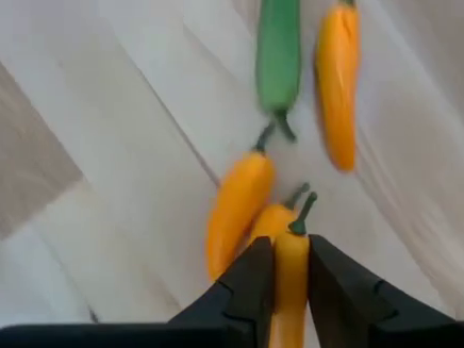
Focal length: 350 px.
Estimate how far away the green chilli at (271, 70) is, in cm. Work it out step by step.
Actual size ≈ 1.6 cm
Edges: (255, 70), (300, 70)
Size in the image = 300 − 255 = 45 px
Distance = focal length × actual size / size in the image = 350 × 1.6 / 45 = 12.4 cm
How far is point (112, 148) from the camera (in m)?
0.137
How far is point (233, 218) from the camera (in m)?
0.126
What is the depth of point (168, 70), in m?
0.133
